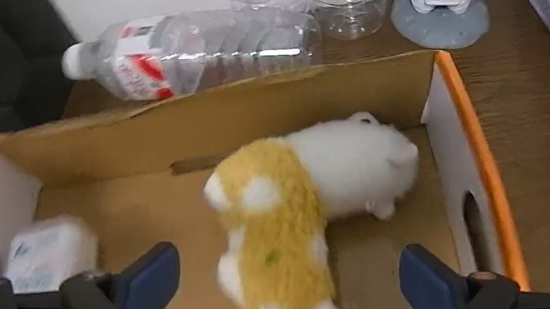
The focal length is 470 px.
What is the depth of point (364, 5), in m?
0.35
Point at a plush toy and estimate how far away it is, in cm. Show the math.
Pixel: (277, 192)
Edge pixels: (241, 307), (344, 120)
Span in pixels = √((344 − 241)² + (307 − 120)²) = 213 px
Physical span ≈ 11.7 cm
Depth = focal length × physical span ÷ span in pixels = 470 × 11.7 ÷ 213 = 25.8 cm
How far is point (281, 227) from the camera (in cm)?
23.2
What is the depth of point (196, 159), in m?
0.32
